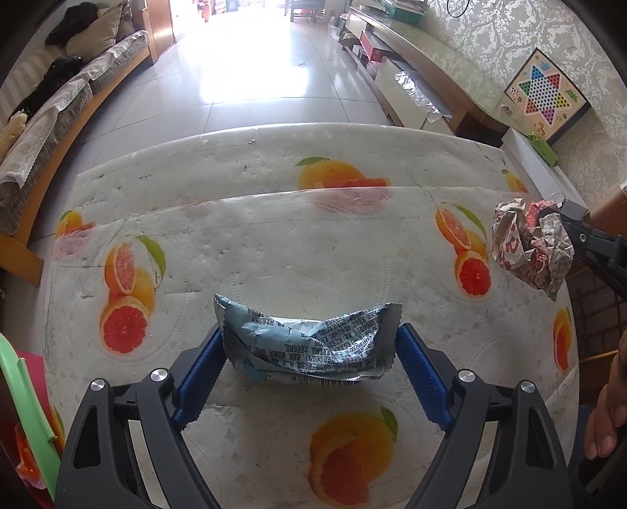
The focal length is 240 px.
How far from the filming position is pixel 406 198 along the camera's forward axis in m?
0.170

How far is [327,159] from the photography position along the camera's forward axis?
176mm

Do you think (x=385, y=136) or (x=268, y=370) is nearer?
(x=268, y=370)

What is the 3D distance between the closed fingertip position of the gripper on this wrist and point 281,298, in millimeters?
24

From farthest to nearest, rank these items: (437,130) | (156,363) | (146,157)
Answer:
(437,130), (146,157), (156,363)

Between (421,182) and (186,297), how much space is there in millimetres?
194

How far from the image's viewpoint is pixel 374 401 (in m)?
0.116

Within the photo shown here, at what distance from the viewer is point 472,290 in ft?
0.484

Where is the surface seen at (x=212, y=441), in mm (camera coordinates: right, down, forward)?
(-56, 98, 97)

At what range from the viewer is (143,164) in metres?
0.158

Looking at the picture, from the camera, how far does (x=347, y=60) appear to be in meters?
1.196

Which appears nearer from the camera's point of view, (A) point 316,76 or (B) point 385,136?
(B) point 385,136

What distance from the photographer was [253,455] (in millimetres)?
97

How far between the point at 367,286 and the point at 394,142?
14.4 cm

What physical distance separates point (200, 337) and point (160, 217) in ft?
0.293

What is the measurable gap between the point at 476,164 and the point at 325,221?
197 millimetres

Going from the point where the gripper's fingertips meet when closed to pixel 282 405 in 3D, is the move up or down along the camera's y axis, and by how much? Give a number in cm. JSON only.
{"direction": "down", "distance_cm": 4.0}

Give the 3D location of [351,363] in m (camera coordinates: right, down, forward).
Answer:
(0.015, 0.042, 0.094)

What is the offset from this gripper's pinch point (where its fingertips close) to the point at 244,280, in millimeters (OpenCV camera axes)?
(-39, -25, 3)

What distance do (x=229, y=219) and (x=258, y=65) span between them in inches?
58.77

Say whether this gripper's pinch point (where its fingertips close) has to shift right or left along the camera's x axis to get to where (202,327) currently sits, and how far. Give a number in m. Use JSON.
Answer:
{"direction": "left", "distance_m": 0.062}

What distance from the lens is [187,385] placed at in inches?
2.58

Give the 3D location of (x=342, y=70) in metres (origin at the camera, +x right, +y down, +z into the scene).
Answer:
(0.173, -1.173, 1.106)

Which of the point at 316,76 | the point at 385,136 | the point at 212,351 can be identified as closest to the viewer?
the point at 212,351

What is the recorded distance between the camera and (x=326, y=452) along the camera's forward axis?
102 mm

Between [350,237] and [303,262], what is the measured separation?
3.5cm
